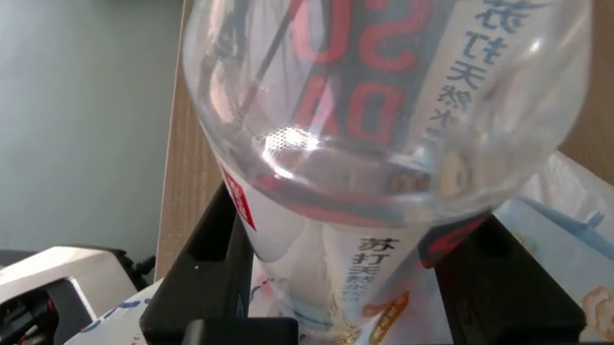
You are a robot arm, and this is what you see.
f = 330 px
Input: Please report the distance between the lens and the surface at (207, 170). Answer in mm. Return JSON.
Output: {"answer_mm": 257}
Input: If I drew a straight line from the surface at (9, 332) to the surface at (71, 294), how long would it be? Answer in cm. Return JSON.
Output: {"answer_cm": 13.7}
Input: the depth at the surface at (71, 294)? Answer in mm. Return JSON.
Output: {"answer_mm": 654}
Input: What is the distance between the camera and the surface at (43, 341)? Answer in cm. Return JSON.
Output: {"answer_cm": 64.6}
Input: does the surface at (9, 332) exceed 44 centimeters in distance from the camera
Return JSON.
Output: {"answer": true}
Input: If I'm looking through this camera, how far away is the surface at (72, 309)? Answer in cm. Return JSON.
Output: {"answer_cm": 64.8}
